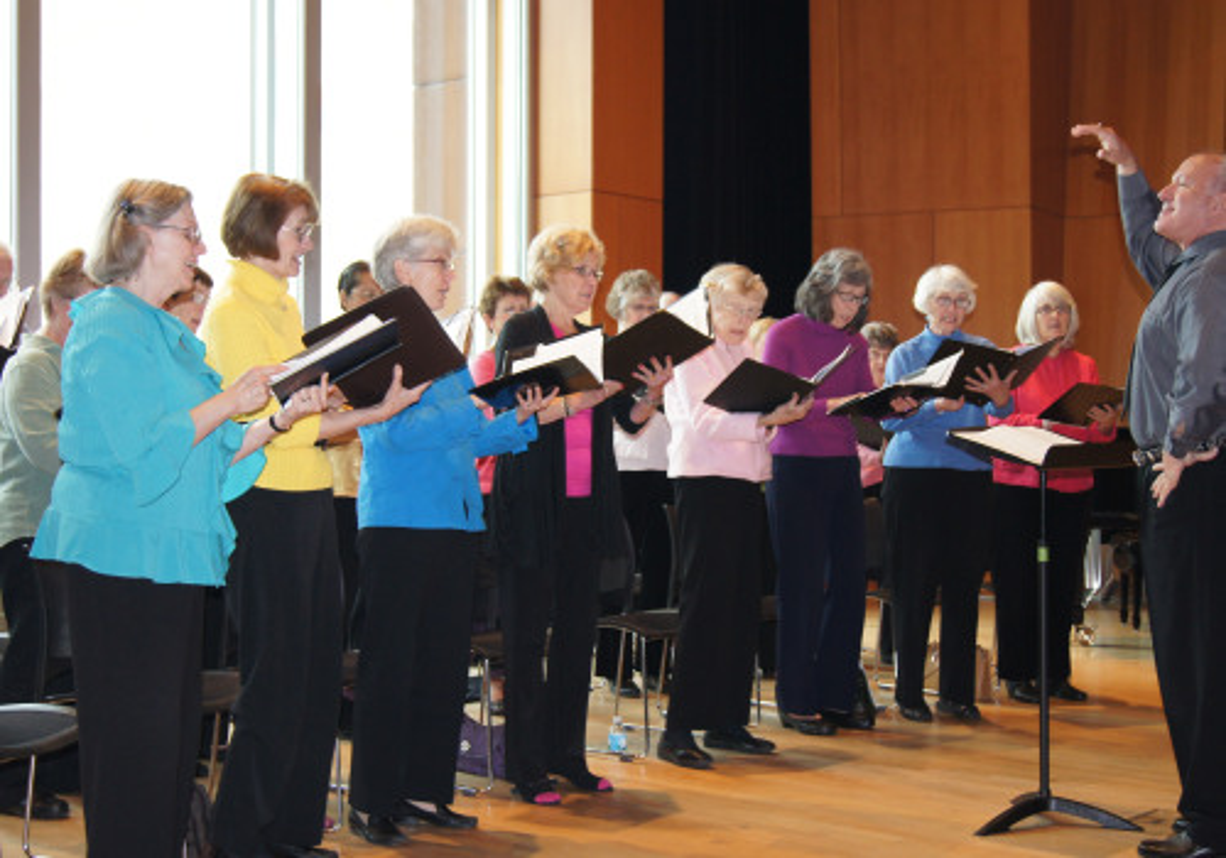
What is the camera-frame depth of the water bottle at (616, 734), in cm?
508.6
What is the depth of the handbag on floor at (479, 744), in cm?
472.7
